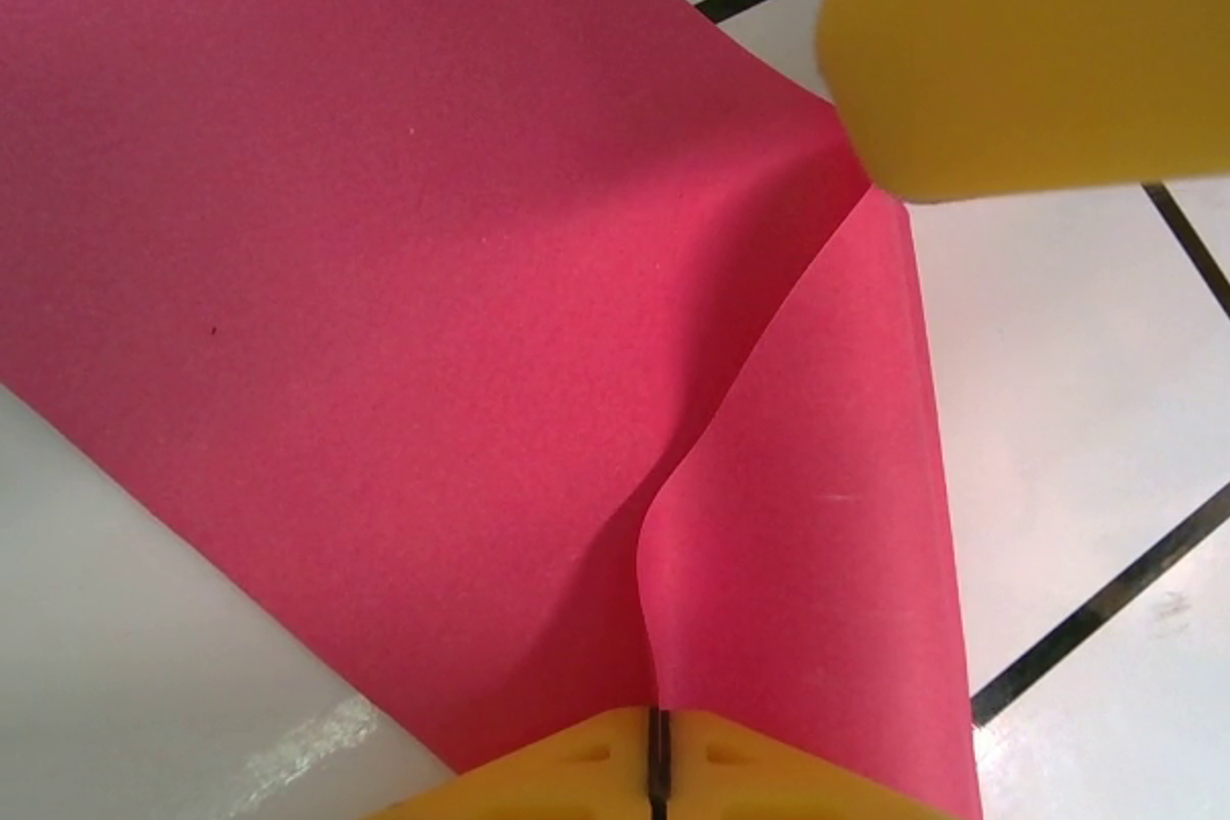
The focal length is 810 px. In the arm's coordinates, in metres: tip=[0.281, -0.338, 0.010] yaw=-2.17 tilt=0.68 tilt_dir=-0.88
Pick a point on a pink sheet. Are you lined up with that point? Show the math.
Pink sheet: pixel (396, 258)
Spot straight below the gripper: (655, 745)
Offset right in the picture ≈ -0.034 m
Offset up in the picture ≈ 0.058 m
Picture right, in the arm's axes = (cos(yaw), sin(yaw)) = (cos(-2.17), sin(-2.17)) = (-0.564, -0.826)
Picture up, in the arm's axes = (-sin(yaw), cos(yaw)) = (0.826, -0.564)
Move = offset right * picture right + offset up * picture up = -0.034 * (-0.564, -0.826) + 0.058 * (0.826, -0.564) = (0.067, -0.005) m
Goal = tip + move = (0.281, -0.338) + (0.067, -0.005) = (0.348, -0.343) m
Distance to move = sqrt(0.067^2 + (-0.005)^2) = 0.067 m
Lined up (within 0.02 m)? 0.067 >= 0.02, so no
